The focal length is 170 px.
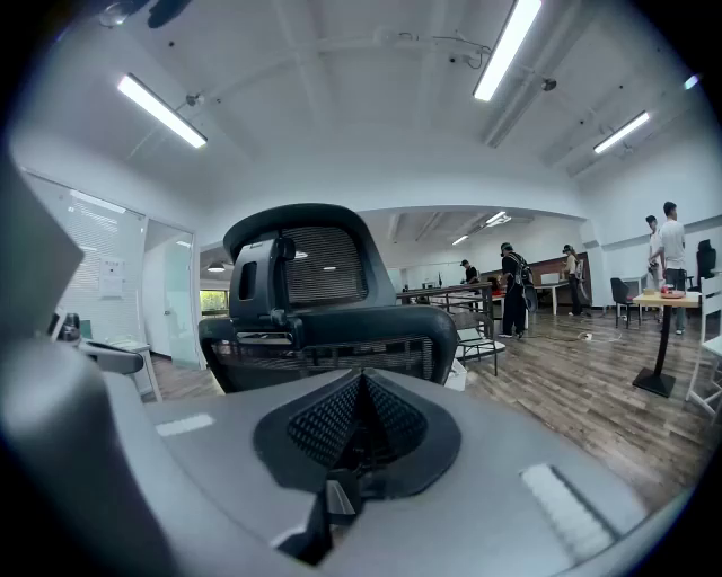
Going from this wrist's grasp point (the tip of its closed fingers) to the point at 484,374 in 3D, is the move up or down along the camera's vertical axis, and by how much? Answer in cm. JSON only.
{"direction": "down", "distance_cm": 101.1}

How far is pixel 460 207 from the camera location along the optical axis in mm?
2219

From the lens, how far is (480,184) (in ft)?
6.875

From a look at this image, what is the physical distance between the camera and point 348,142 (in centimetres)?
213.1

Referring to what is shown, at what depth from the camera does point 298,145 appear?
2151 mm

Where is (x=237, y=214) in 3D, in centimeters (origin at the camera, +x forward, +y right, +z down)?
(235.7, -209.1, -119.1)

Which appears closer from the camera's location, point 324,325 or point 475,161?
point 324,325

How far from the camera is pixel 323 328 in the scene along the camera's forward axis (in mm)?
237

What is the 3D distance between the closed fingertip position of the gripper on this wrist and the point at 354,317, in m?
0.132

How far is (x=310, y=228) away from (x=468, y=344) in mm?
2043

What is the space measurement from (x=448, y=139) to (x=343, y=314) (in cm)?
322.1

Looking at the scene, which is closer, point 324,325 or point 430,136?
point 324,325

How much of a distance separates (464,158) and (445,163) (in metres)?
0.372

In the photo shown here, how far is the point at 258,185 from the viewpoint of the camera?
2.302 metres

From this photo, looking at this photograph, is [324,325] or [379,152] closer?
[324,325]

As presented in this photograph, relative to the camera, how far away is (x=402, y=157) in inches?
84.26

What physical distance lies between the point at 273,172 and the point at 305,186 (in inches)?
25.70

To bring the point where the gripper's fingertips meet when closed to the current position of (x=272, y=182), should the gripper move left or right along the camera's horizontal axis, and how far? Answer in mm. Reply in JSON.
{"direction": "left", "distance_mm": 1430}

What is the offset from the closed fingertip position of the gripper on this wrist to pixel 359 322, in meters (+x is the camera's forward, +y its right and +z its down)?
(0.132, 0.003, 0.000)

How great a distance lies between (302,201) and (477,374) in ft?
10.830

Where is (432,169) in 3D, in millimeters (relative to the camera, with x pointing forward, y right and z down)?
(2134, 1041, -1724)

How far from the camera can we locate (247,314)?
20.8cm

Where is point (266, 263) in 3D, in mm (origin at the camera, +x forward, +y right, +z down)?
(220, -134, -32)

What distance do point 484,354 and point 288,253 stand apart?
277.9cm

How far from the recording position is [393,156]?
2147 mm
